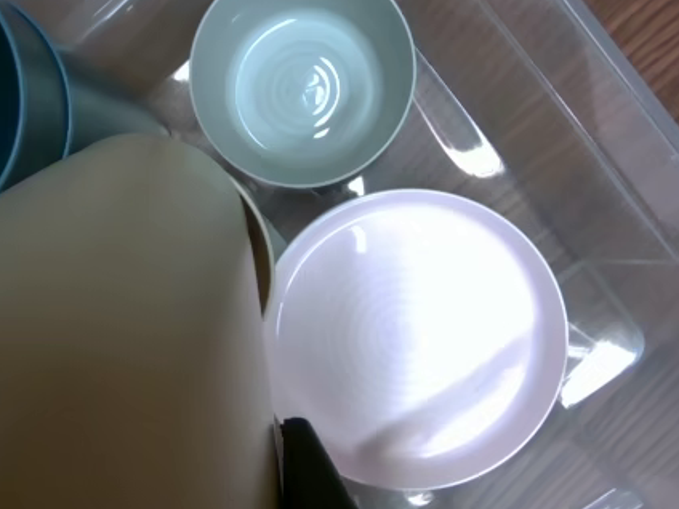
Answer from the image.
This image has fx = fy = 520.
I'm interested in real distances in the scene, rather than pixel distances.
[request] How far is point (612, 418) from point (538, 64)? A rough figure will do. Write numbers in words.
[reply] Twenty-five centimetres
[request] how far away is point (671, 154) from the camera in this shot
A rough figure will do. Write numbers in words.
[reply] Twenty-two centimetres
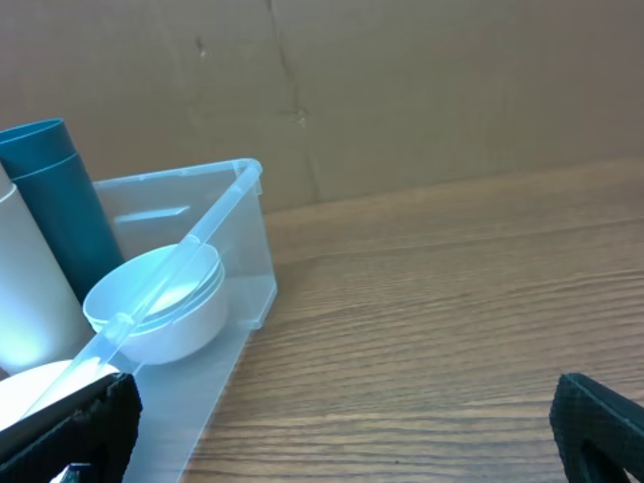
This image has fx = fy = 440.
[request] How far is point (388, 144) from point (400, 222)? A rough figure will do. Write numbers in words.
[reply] Twelve centimetres
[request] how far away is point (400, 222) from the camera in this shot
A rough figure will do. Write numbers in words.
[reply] Fifty-three centimetres
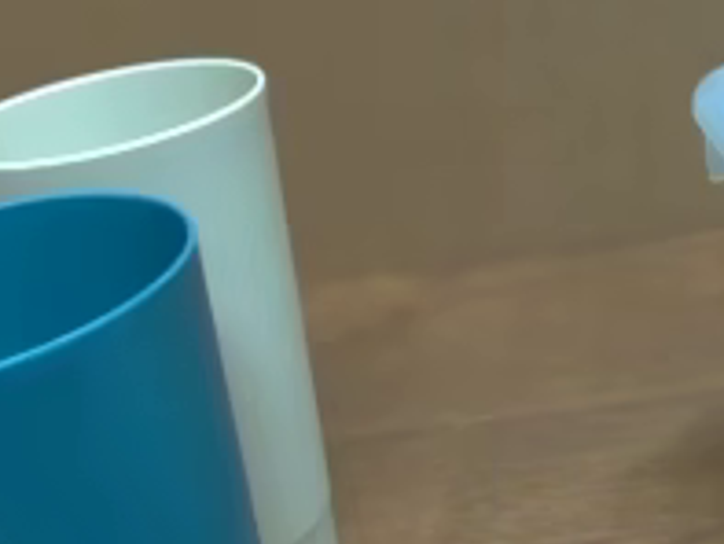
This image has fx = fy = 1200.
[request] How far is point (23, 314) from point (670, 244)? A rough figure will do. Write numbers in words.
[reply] Thirty-nine centimetres
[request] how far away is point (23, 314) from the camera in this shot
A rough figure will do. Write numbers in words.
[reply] Twenty-eight centimetres
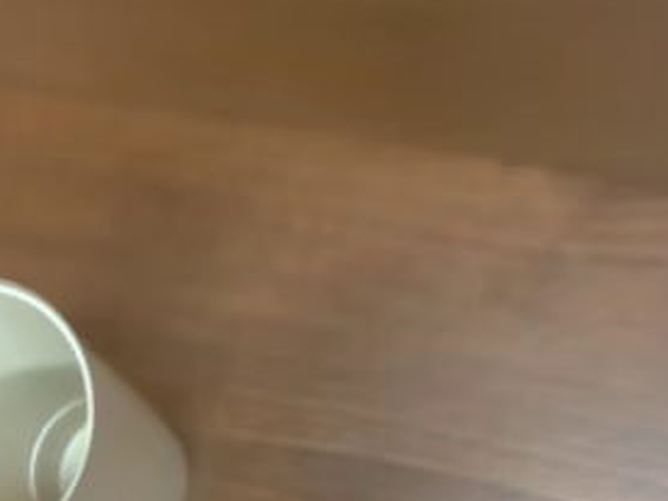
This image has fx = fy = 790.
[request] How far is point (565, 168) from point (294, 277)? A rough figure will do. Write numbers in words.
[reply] Fifteen centimetres
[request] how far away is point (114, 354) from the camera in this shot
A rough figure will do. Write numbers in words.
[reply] Forty centimetres
